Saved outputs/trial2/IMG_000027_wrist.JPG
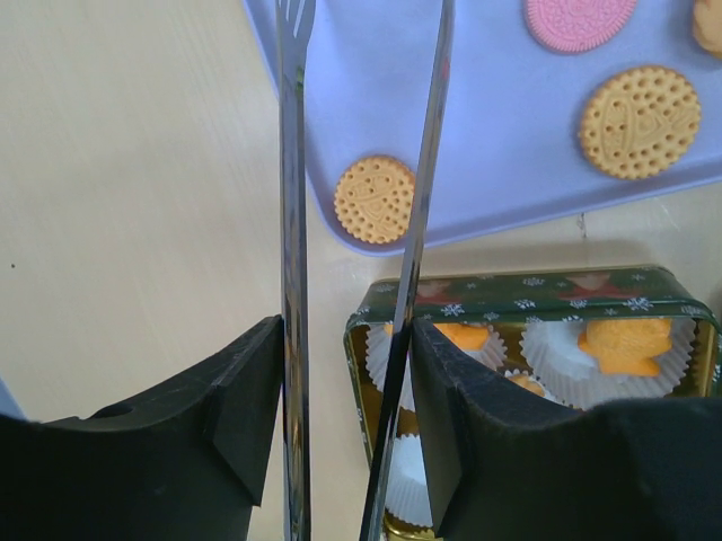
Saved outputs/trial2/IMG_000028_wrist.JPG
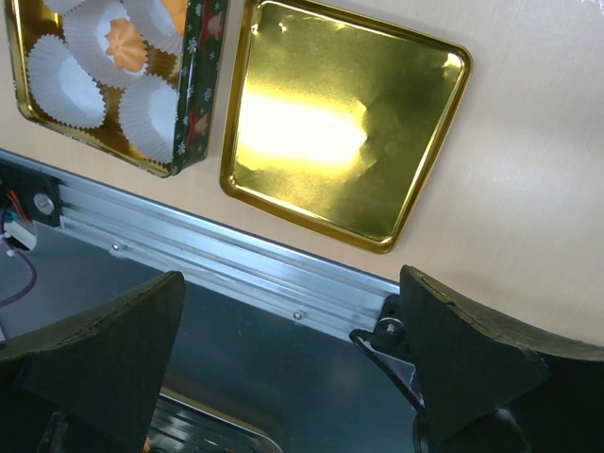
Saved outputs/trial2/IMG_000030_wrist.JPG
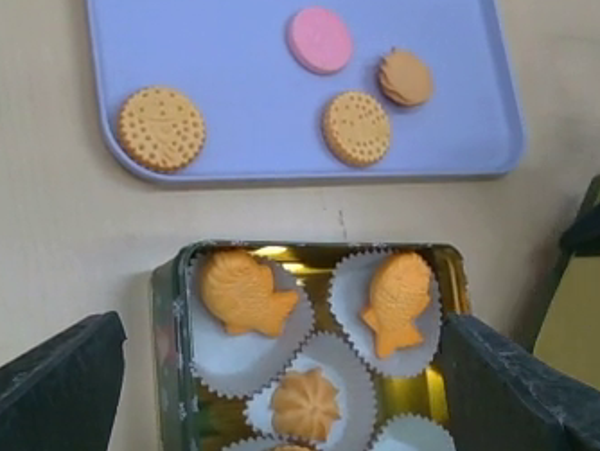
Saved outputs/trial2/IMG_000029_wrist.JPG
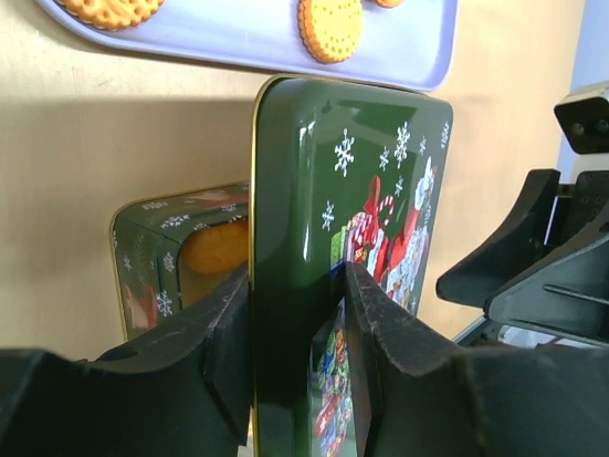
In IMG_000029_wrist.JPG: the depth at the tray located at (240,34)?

0.215 metres

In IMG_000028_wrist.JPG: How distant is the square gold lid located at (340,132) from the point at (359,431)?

0.365 metres

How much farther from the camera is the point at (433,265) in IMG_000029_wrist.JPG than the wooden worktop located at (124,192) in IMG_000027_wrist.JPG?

0.130 metres

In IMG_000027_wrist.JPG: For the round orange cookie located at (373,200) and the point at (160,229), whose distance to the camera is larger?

the point at (160,229)

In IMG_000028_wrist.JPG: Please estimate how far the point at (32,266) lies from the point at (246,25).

0.477 metres

